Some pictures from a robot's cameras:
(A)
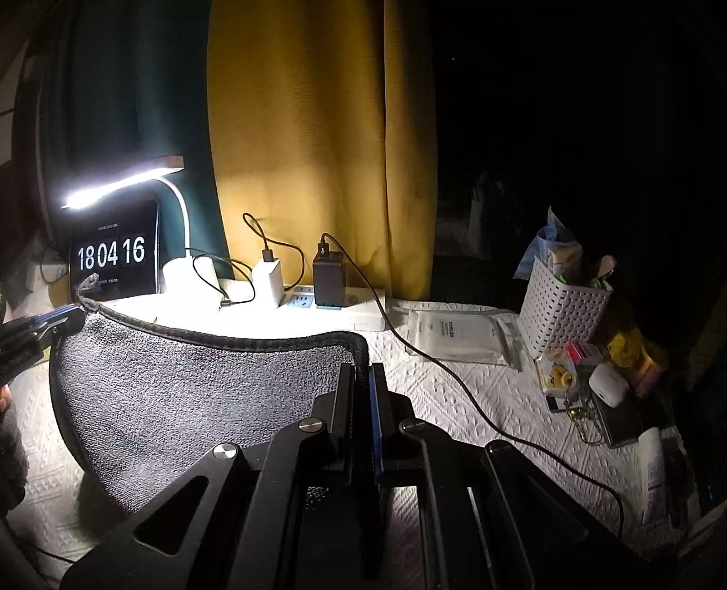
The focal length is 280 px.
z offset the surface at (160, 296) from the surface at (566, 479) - 209 mm
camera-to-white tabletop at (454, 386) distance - 294 mm
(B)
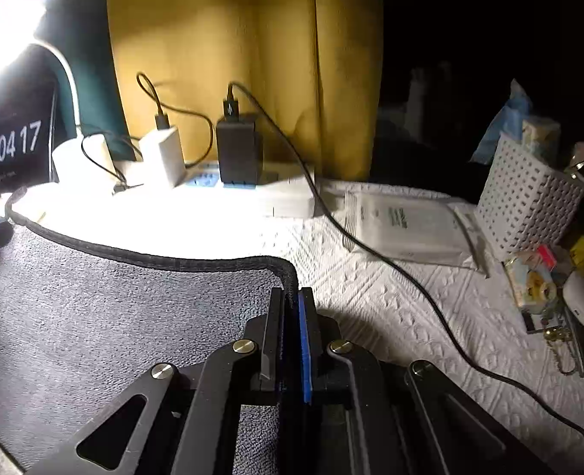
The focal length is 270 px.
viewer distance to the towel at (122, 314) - 136 mm
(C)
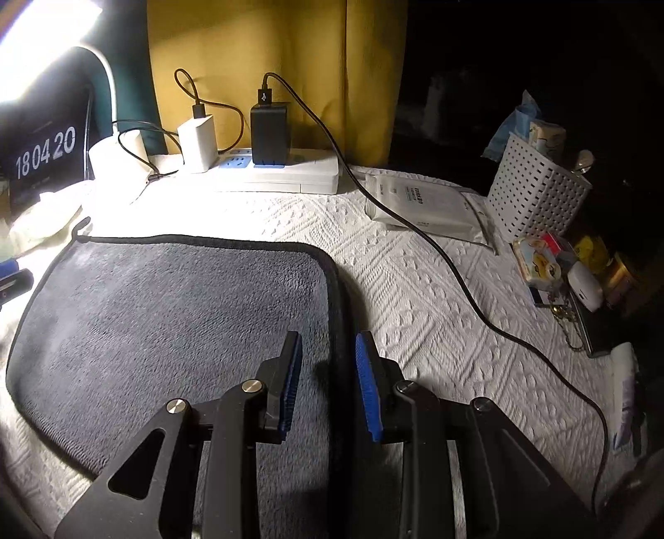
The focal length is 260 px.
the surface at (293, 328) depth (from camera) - 151 mm
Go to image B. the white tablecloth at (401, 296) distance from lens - 195 mm
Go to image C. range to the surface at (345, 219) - 249 mm
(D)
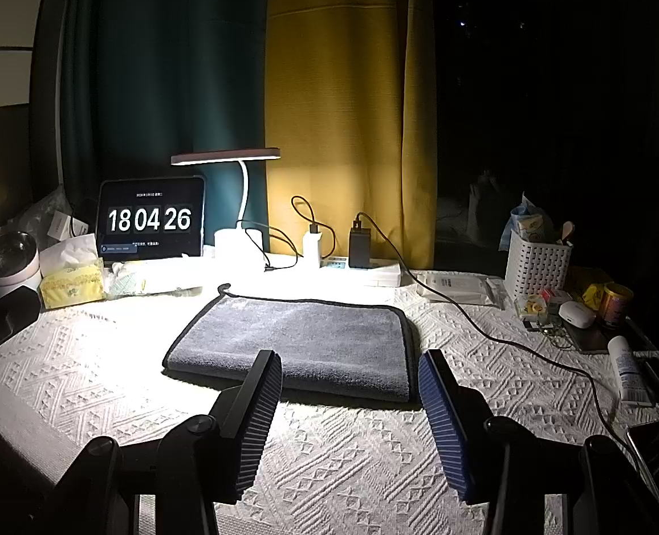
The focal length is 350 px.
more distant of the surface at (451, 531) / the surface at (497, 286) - the surface at (497, 286)
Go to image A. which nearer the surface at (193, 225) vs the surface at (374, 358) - the surface at (374, 358)
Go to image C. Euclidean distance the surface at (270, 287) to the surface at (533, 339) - 223 mm
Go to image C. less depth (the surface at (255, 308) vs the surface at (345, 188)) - the surface at (255, 308)
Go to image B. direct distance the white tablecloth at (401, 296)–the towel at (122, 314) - 202 mm
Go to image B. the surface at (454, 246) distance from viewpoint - 206 mm
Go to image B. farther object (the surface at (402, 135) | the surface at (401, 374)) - the surface at (402, 135)
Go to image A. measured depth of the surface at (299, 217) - 378 mm
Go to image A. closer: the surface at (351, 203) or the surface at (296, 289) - the surface at (351, 203)
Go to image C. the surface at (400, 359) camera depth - 154 mm
